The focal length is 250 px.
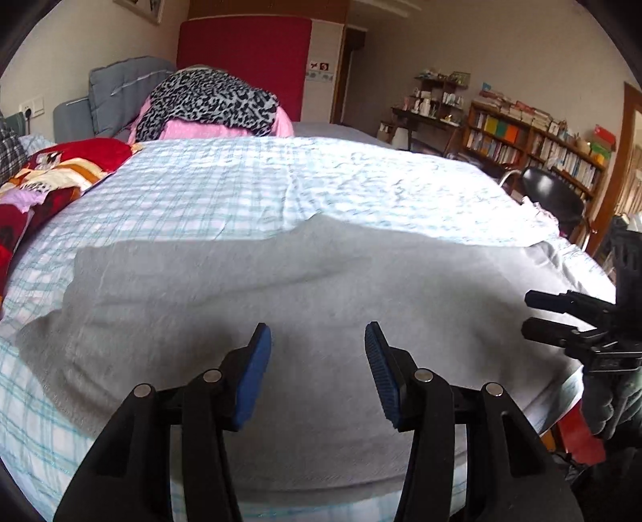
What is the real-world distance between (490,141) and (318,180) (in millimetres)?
2514

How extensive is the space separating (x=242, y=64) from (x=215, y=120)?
104.27 inches

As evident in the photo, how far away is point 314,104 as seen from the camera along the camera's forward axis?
3.23 meters

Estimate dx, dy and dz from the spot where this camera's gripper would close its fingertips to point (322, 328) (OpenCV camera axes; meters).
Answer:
(0.004, 0.013, 0.050)

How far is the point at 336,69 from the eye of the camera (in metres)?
3.05

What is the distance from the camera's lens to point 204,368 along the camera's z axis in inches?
5.34

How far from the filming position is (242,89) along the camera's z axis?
84.4 centimetres

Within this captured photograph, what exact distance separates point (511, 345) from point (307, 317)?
0.20 meters

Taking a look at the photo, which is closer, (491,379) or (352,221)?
(491,379)

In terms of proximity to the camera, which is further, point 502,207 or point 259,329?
point 502,207

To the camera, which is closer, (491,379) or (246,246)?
(491,379)

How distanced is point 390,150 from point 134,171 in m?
0.75

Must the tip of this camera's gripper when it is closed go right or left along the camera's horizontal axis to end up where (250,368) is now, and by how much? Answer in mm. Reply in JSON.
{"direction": "left", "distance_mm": 24}

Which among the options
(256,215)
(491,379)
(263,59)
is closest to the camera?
(491,379)

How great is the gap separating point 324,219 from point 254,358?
24.1 centimetres

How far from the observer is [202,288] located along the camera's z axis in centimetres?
19.9

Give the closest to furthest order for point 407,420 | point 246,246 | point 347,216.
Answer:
point 407,420, point 246,246, point 347,216

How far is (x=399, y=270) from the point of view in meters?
0.25

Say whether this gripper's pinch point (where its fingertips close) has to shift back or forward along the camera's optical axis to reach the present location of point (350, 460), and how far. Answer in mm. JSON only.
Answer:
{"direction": "back", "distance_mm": 24}

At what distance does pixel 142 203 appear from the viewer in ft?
1.02

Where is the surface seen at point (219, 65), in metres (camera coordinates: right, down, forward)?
(-1.311, -2.647, 2.287)

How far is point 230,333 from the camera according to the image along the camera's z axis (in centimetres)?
16.0

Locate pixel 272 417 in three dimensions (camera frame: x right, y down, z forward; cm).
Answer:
(-2.7, 8.9, 12.2)

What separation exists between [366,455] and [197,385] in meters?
0.11

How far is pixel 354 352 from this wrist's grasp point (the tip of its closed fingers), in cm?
5.2

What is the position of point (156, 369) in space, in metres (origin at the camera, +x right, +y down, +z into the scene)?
(-0.105, 0.068, 0.125)

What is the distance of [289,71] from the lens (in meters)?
2.60
